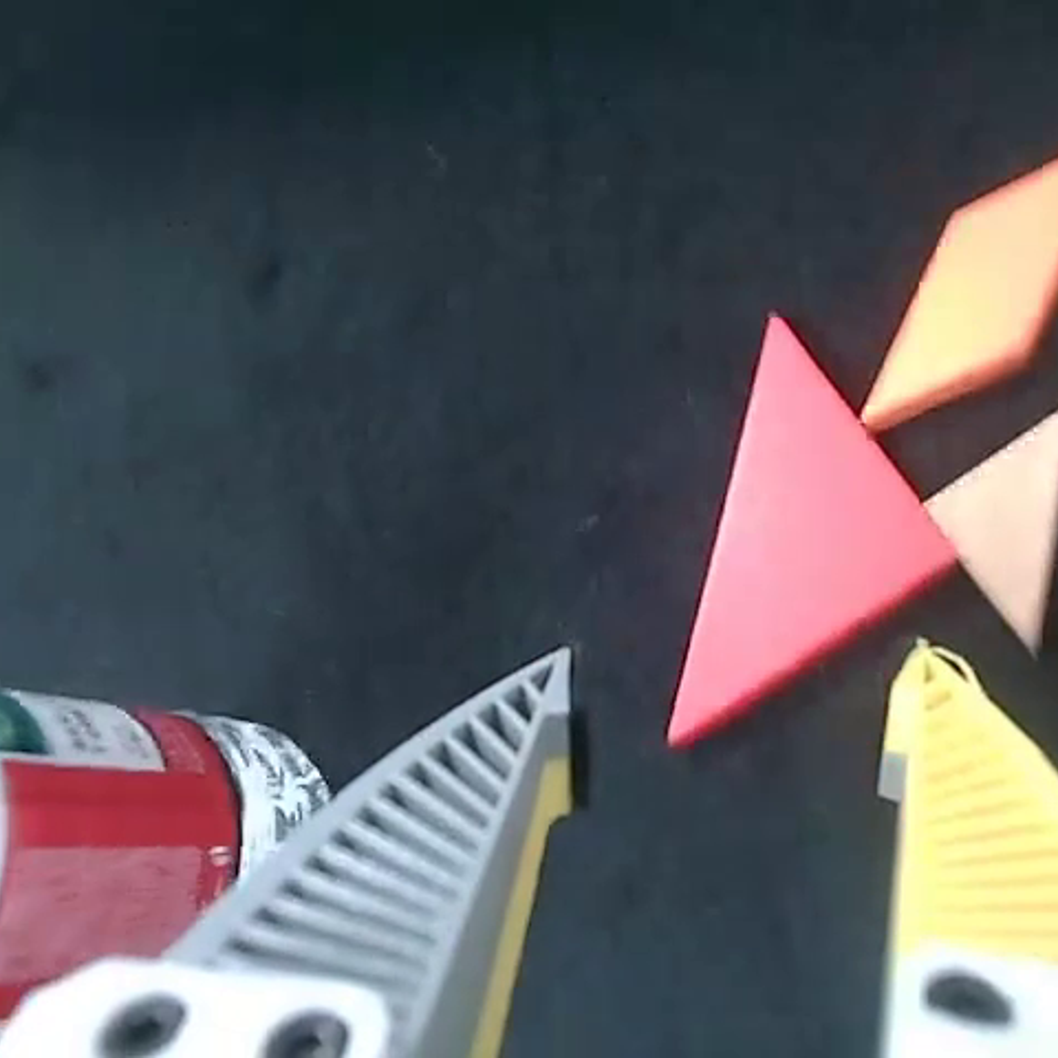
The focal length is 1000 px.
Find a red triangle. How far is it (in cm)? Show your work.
Location: (827, 541)
Endpoints: (719, 529), (931, 581)
Span in the image = sqrt((931 - 719)^2 + (581 - 529)^2) = 218 px
Real span ≈ 4.5 cm
Distance from the camera = focal length * real span / span in the image = 1000 * 4.5 / 218 = 20.6 cm
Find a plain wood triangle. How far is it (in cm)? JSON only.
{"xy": [999, 512], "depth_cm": 19.8}
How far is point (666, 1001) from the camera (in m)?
0.201
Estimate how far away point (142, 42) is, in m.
0.365
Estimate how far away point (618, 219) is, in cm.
25.7
